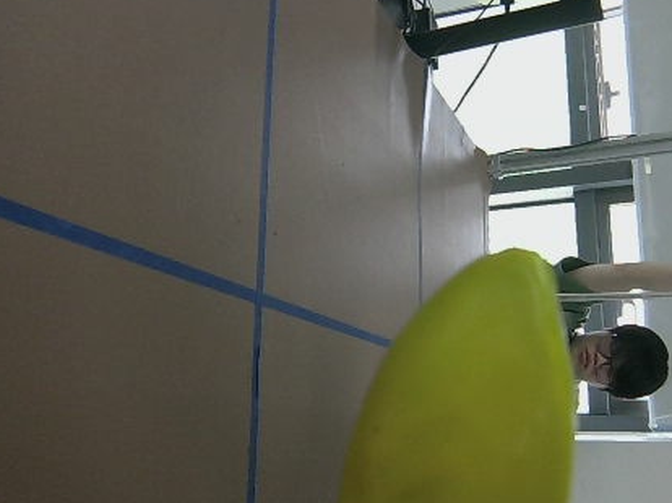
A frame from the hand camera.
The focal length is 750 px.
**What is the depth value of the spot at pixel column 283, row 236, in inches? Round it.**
Approx. 23 in.

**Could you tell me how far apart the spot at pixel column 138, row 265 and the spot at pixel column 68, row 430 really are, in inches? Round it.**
Approx. 4 in.

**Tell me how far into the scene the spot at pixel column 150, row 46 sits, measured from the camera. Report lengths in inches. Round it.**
Approx. 18 in.

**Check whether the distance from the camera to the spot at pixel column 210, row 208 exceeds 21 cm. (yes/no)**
Yes.

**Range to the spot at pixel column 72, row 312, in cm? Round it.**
Approx. 38 cm.

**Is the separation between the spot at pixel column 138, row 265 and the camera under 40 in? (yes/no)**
Yes.

